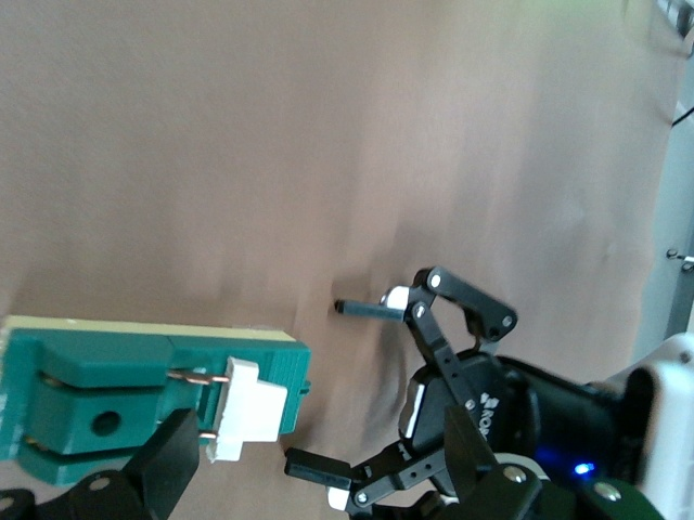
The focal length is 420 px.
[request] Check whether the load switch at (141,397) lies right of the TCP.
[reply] No
